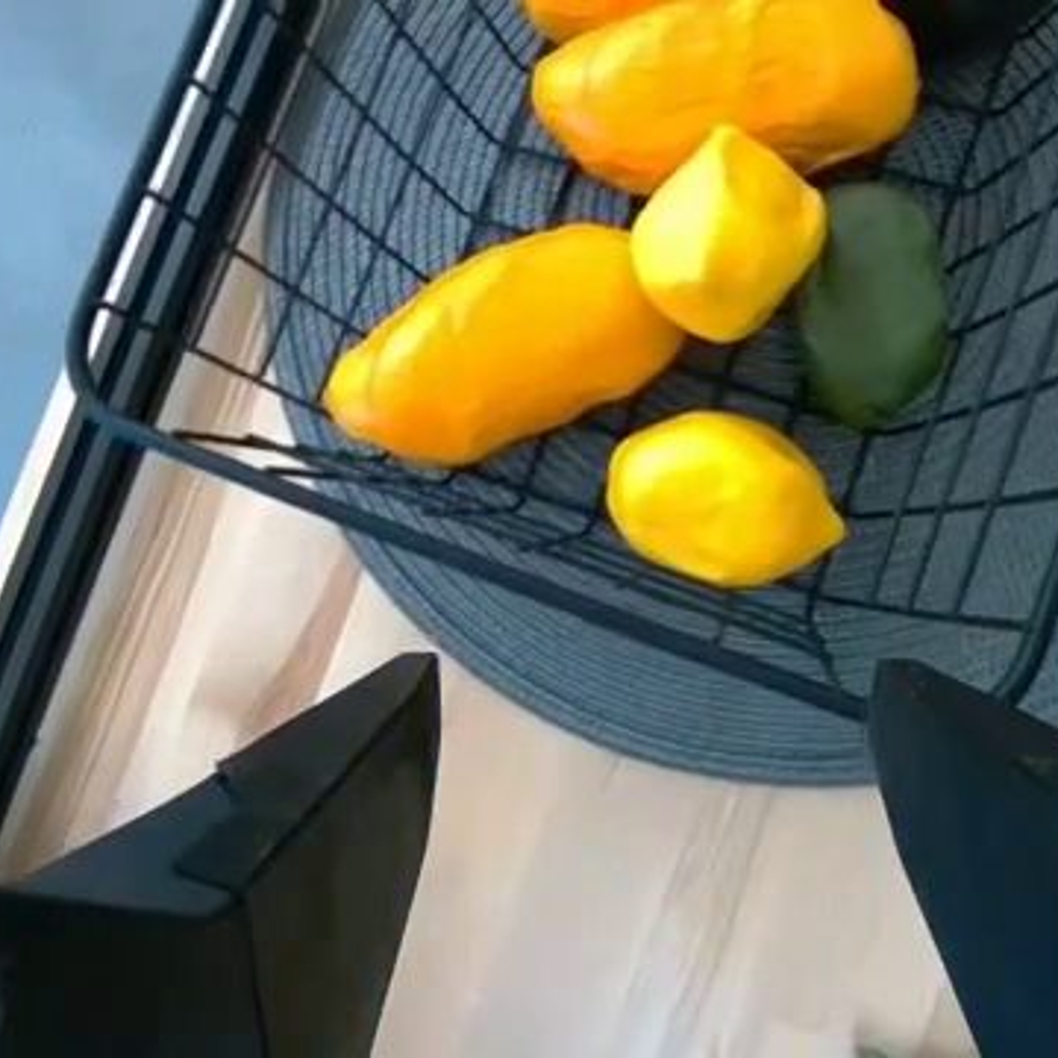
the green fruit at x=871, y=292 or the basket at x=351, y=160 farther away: the basket
